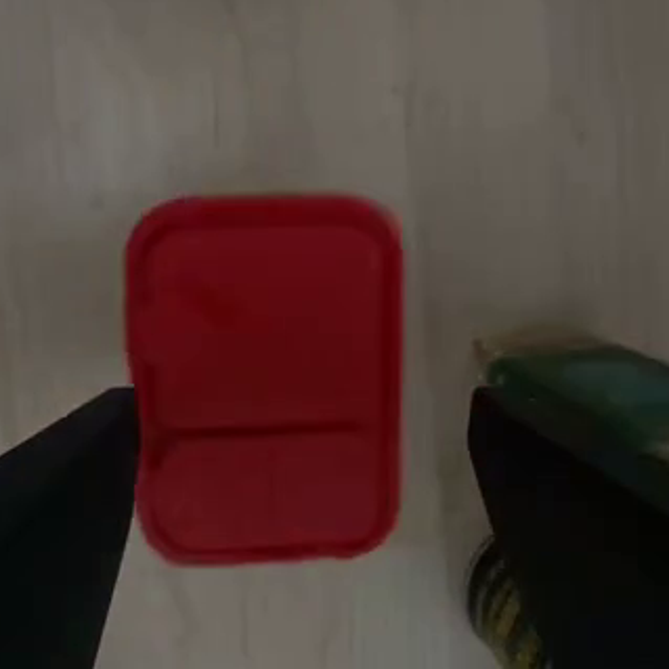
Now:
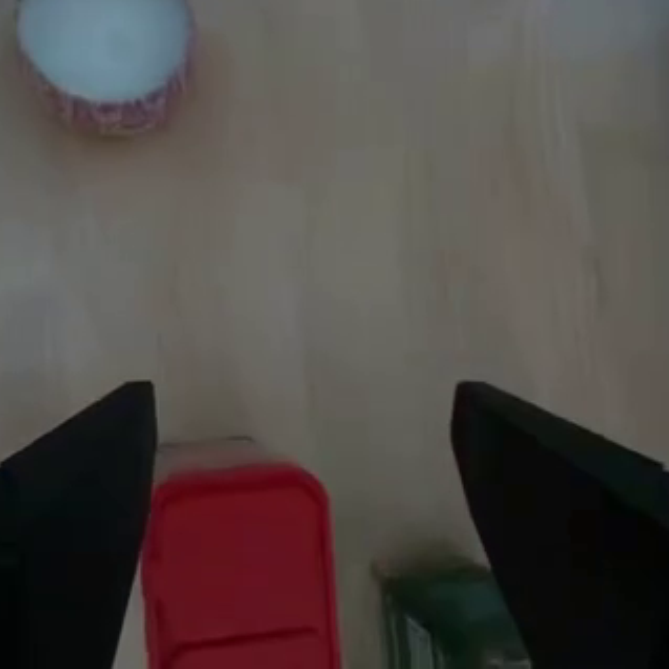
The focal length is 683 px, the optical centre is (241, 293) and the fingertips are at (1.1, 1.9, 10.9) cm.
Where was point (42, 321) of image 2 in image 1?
[53, 37]
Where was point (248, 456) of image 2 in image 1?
[291, 193]
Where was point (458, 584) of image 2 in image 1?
[596, 363]
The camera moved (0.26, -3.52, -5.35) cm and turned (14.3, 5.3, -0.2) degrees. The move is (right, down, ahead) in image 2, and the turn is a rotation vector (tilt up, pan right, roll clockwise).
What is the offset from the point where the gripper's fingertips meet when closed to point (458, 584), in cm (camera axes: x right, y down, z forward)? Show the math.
In image 1: (596, 363)
Lens distortion: small
With the camera's turn undone = (596, 363) rotated by (-14.3, -5.3, 0.2) degrees = (536, 538)
Disparity in x = 536 − 458 = 78 px
Pixels from centre = 536 − 241 = 295 px
Depth = (focal length × move right − pixels from centre × move ahead) ÷ disparity = (683 × 0.26 − 295 × (-5.35)) ÷ 78 = (177.58 − (-1578.25)) ÷ 78 = 1755.83 ÷ 78 = 22.5 cm
Right of the camera = (x − centre x) × depth ÷ focal length = (458 − 241) × 22.5 ÷ 683 = 7.1 cm
Down from the camera = (y − centre y) × depth ÷ focal length = (584 − 293) × 22.5 ÷ 683 = 9.6 cm
Offset = (right, down, depth) − fingertips = (7.1, 9.6, 22.5) − (1.1, 1.9, 10.9) = (6.0, 7.7, 11.6) cm
Between the fingers? no
